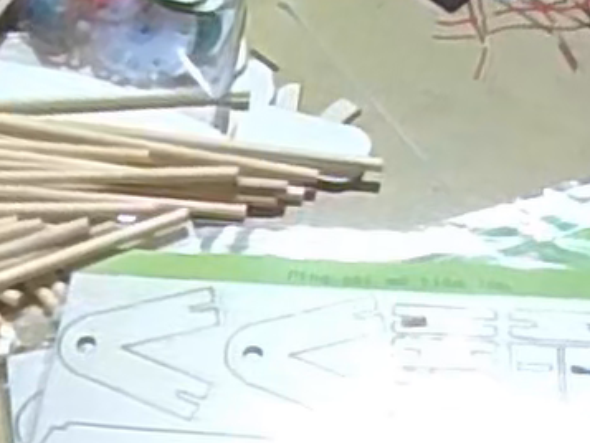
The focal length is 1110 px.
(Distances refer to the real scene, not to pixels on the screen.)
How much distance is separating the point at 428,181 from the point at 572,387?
0.321 feet

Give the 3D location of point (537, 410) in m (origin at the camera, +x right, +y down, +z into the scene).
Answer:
(0.075, 0.058, 0.339)

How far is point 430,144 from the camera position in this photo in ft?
1.359

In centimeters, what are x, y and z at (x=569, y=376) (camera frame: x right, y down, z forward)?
(8.6, 4.8, 34.4)

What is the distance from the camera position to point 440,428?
0.334m

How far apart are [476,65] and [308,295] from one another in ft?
0.421

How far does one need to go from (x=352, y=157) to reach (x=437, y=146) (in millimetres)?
33

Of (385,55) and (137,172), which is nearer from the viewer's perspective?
(137,172)

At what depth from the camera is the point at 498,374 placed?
0.346m

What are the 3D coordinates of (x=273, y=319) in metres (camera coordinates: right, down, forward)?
(-0.007, 0.032, 0.362)

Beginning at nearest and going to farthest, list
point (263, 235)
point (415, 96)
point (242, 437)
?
point (242, 437) < point (263, 235) < point (415, 96)

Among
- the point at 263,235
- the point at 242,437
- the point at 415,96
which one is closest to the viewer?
the point at 242,437

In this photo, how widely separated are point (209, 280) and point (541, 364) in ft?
0.367

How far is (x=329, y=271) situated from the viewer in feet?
1.230

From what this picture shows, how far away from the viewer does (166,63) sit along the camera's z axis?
421 mm

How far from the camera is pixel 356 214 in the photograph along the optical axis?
396 mm

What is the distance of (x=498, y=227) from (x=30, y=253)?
0.161 meters

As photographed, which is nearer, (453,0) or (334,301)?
(334,301)

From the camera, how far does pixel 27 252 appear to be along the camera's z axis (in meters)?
0.374

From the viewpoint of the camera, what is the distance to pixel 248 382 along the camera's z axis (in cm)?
34.8

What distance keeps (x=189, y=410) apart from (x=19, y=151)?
0.393 ft

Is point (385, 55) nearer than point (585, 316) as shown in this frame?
No

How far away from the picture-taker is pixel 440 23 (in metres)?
0.452
